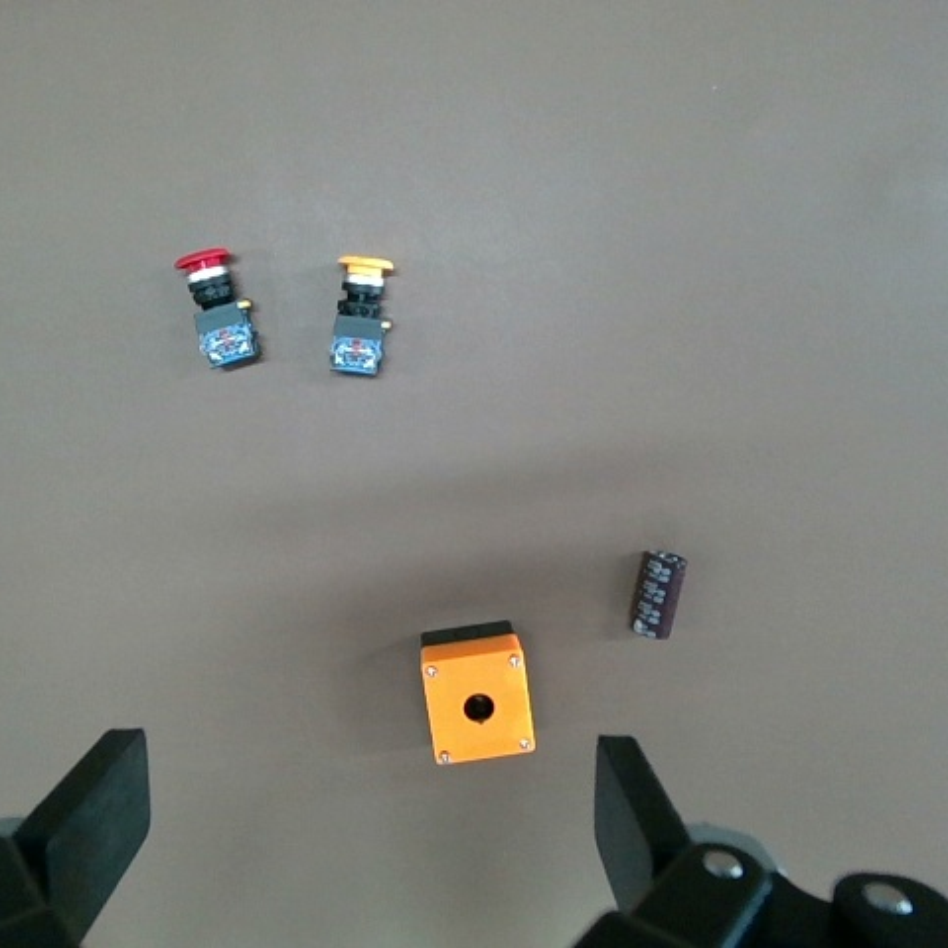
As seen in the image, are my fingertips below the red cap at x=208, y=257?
yes
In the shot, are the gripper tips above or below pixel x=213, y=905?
above
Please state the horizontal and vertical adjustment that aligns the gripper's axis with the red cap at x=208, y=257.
13.7 centimeters left, then 16.7 centimeters up
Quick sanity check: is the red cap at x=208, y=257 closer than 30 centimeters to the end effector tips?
no
